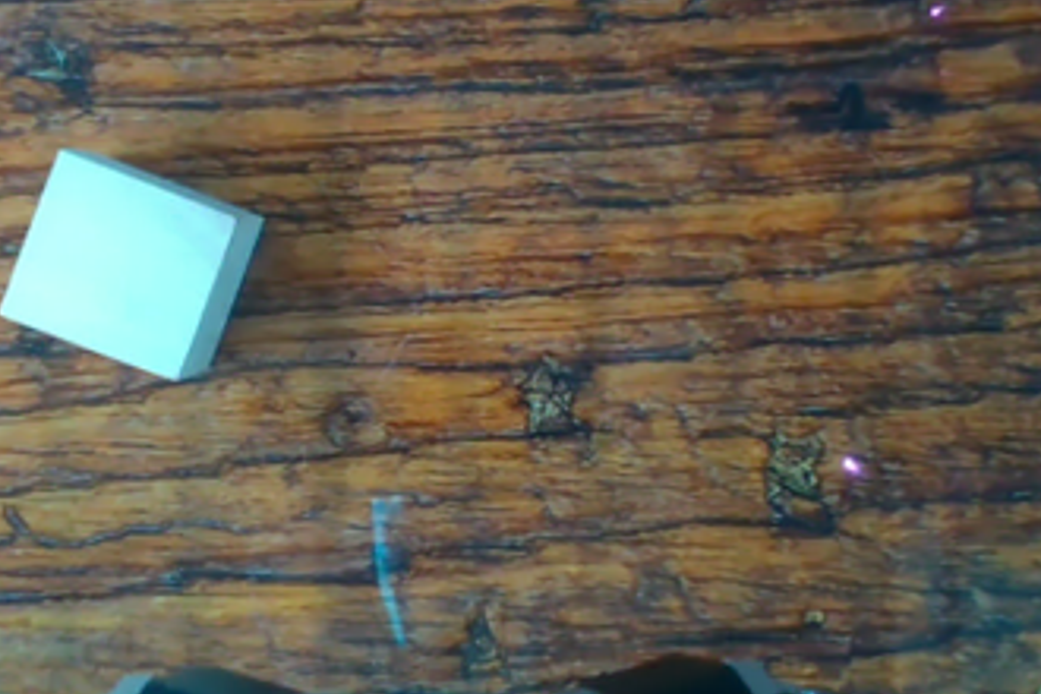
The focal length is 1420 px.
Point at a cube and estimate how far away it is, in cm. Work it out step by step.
Position in the image: (134, 257)
Opposite edges: (99, 350), (163, 182)
Apparent span = √((163 − 99)² + (350 − 182)²) = 180 px
Real span ≈ 4.8 cm
Distance from the camera = focal length × real span / apparent span = 1420 × 4.8 / 180 = 37.9 cm
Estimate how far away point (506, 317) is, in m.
0.425
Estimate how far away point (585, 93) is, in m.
0.426
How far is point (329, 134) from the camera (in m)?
0.425
